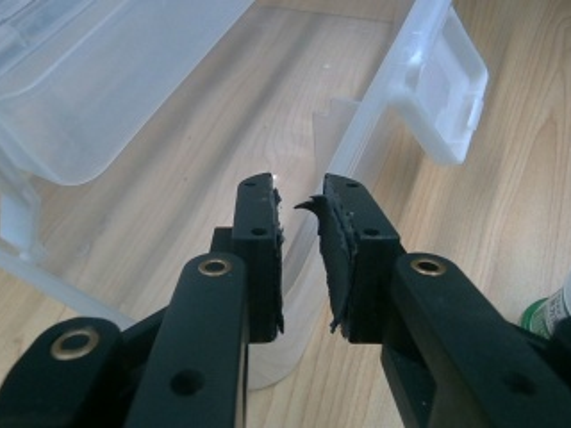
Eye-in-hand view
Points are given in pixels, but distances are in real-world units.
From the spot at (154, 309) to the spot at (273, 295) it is 14.4cm.
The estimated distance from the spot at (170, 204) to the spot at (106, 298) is 6.8cm.
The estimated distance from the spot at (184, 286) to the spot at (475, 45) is 31.7cm.
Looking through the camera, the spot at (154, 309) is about 20.7cm away.
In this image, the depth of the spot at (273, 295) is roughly 8.5cm.
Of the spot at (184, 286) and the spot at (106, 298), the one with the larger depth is the spot at (106, 298).
